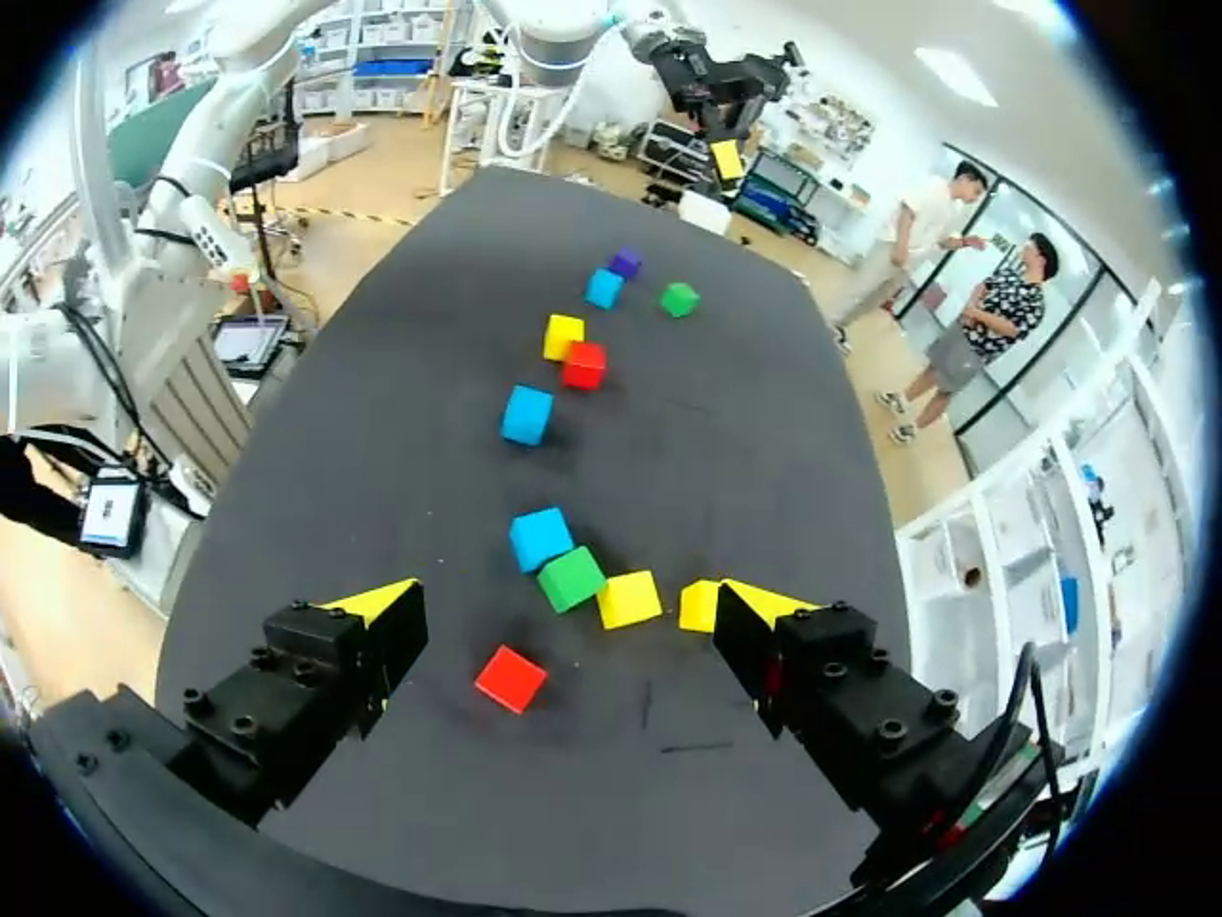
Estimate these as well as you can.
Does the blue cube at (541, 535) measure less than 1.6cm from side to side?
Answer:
no
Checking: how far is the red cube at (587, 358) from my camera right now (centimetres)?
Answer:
34.0cm
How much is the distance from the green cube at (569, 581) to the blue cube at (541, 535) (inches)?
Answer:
1.3in
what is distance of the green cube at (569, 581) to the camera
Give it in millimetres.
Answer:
231mm
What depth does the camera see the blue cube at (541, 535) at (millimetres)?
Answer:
244mm
